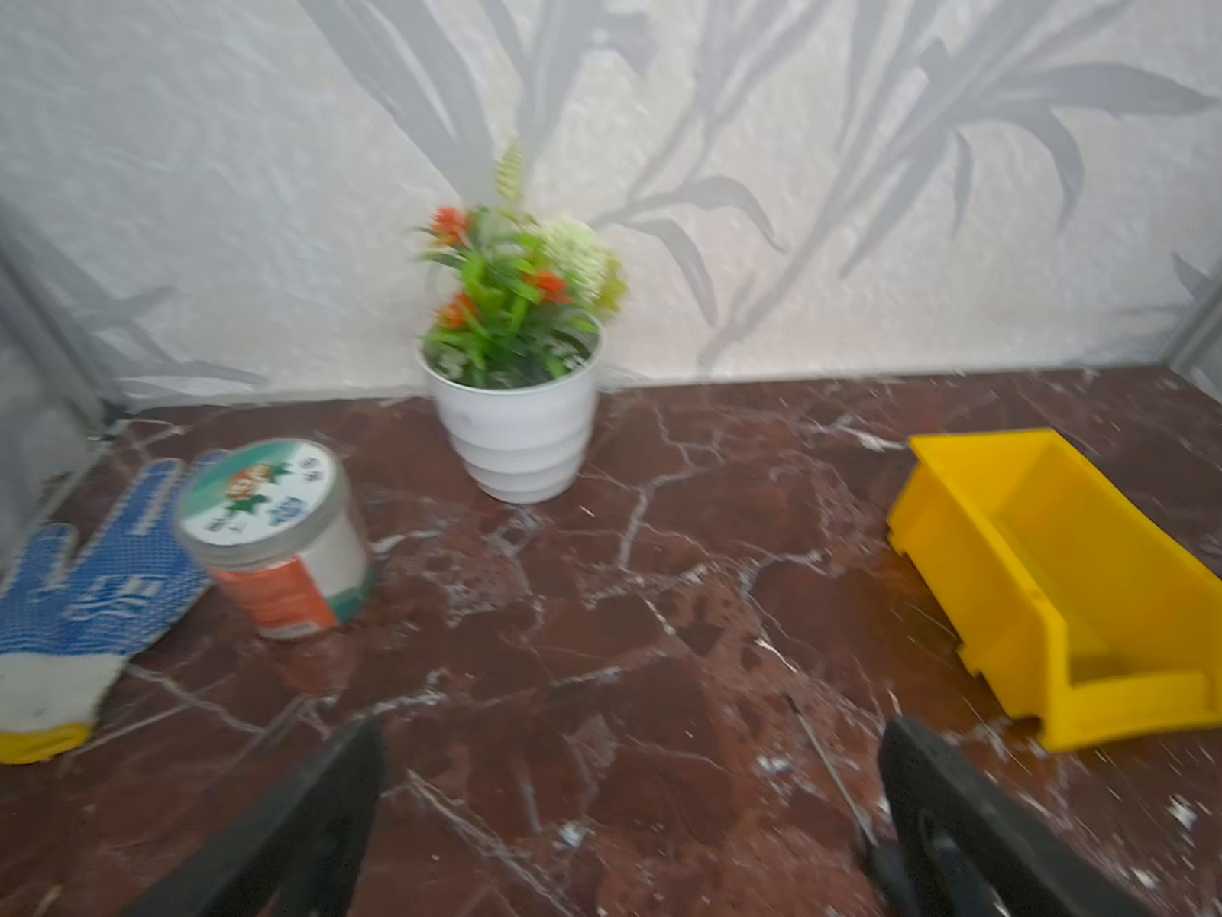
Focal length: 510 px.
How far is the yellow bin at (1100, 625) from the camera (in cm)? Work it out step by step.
Physical span ≈ 14.4 cm
Opposite edges: (985, 677), (1137, 509)
Span in pixels = √((1137 − 985)² + (677 − 509)²) = 227 px
Distance from the camera = focal length × physical span ÷ span in pixels = 510 × 14.4 ÷ 227 = 32.4 cm
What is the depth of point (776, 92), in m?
0.42
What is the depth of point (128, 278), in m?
0.43
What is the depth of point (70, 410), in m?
0.46
